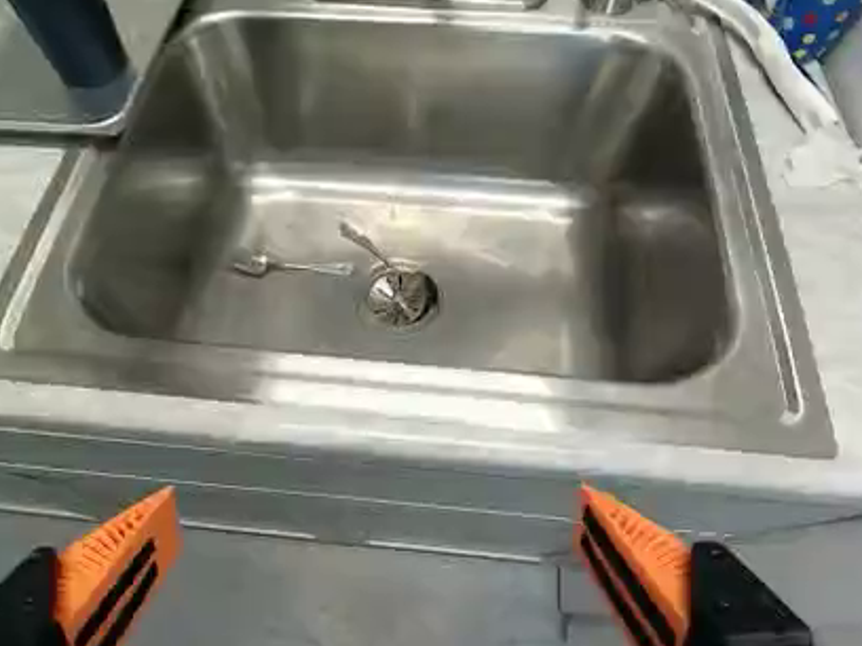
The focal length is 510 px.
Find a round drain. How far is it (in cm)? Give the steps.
Location: (402, 300)
Edges: (370, 286), (435, 312)
Span in pixels = √((435 − 370)² + (312 − 286)²) = 70 px
Real span ≈ 8.3 cm
Depth = focal length × real span / span in pixels = 510 × 8.3 / 70 = 60.5 cm
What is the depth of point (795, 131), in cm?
44.8
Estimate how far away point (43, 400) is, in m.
0.374
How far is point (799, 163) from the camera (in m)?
0.426
